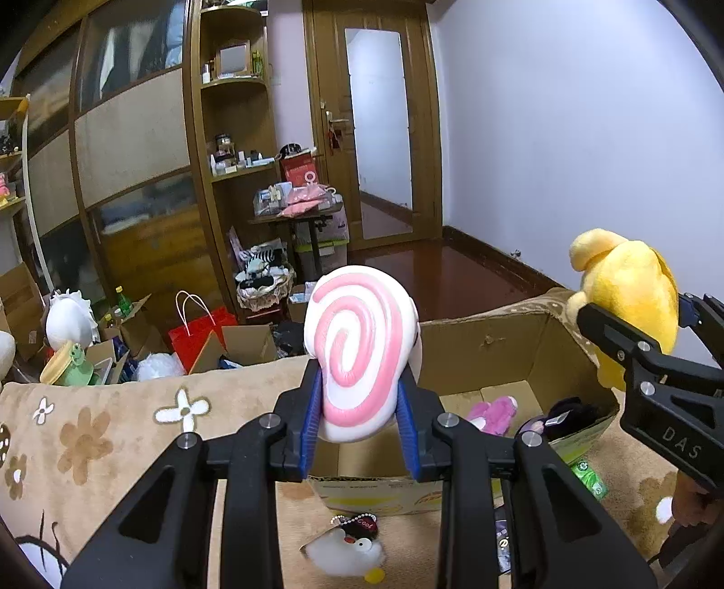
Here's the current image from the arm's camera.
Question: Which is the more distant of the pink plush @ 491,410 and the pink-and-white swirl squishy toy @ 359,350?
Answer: The pink plush

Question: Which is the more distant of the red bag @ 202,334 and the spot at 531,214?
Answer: The spot at 531,214

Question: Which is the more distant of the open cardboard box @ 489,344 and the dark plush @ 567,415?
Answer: The open cardboard box

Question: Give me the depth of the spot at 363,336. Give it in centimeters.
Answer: 11.0 cm

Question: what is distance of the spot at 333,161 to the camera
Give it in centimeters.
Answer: 163.1 cm

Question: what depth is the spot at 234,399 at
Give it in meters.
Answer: 0.327 m

